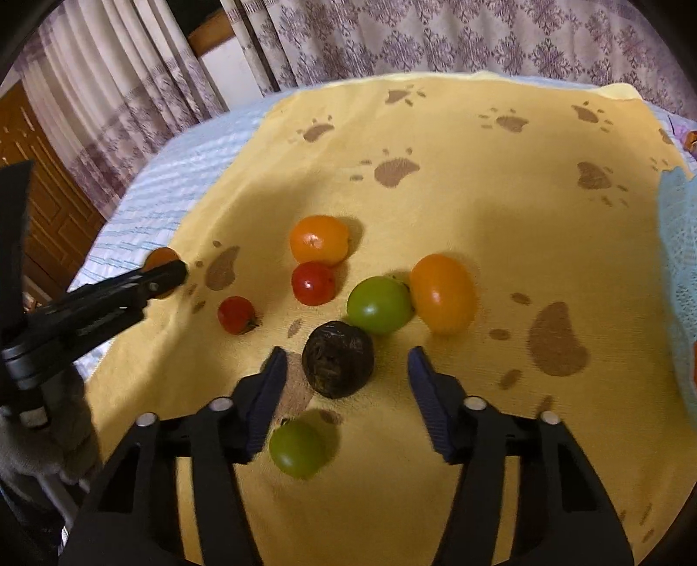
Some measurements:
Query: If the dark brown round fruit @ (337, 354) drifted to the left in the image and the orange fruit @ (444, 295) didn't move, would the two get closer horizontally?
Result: no
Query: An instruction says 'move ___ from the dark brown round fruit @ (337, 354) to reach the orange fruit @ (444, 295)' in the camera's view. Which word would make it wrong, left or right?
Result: left
